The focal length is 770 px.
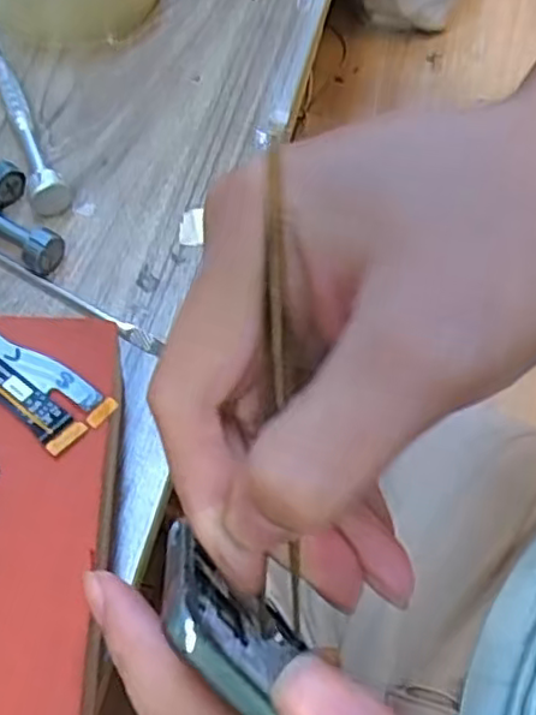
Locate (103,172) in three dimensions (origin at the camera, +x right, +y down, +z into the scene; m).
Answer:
(-0.076, -0.085, 0.349)

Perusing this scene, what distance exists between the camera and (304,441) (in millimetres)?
156

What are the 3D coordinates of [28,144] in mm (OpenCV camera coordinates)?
(-109, -97, 342)

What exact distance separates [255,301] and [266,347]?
0.42 inches

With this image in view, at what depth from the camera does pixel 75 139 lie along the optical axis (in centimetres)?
35.9

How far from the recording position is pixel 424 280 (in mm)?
152

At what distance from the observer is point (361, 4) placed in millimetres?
1533

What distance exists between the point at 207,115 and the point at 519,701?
1.006 feet

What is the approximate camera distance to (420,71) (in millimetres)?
1533

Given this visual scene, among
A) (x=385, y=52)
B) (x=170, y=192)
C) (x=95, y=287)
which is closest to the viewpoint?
(x=95, y=287)

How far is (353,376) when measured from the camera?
0.154 meters

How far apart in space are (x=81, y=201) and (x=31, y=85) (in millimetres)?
75

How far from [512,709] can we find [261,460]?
25.3 centimetres

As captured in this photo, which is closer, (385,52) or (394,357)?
(394,357)

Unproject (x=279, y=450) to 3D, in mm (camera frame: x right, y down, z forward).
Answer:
(2, 19, 158)

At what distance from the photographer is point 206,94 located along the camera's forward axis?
1.254 ft

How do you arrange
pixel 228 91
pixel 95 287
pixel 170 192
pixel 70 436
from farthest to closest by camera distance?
pixel 228 91, pixel 170 192, pixel 95 287, pixel 70 436

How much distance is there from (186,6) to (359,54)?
3.965 feet

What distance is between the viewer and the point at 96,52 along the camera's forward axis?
389mm

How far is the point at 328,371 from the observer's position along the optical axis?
6.17 inches

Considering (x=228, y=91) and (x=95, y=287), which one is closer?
(x=95, y=287)

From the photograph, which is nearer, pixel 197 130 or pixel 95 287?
pixel 95 287

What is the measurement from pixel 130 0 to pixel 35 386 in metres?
0.245
